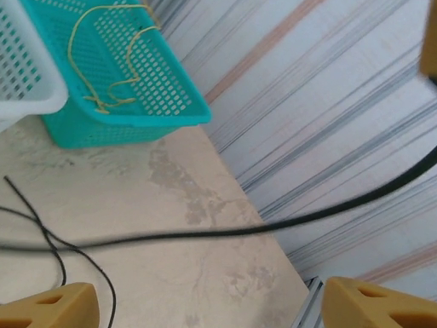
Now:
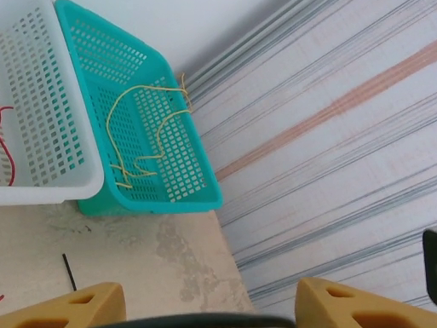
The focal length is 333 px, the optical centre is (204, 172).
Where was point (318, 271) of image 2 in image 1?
[326, 175]
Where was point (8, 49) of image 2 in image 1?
out of view
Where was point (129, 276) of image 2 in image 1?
[126, 205]
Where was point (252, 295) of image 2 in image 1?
[263, 214]
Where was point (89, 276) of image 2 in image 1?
[80, 209]
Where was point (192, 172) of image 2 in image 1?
[173, 92]
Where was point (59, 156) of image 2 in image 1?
[13, 80]
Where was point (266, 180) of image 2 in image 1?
[255, 93]
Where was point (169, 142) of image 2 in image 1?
[143, 65]
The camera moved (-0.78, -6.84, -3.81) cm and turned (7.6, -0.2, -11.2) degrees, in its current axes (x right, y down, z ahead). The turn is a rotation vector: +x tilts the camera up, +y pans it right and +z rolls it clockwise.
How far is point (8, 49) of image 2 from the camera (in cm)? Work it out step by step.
In image 1: out of view, so can't triangulate
Depth ~ 46.0 cm
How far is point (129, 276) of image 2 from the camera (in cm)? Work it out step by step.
In image 1: (126, 205)
Lens distortion: small
Without the rotation = (126, 205) rotated by (-7.6, 0.2, 11.2) degrees = (116, 234)
Disparity in y = 234 - 276 = -42 px
Pixels from centre = 234 - 172 = 62 px
Depth = (focal length * move down - pixels from centre * move ahead) / disparity = (333 * (-6.84) - 62 * (-3.81)) / (-42) = (-2277.72 - (-236.22)) / (-42) = -2041.5 / (-42) = 48.6 cm
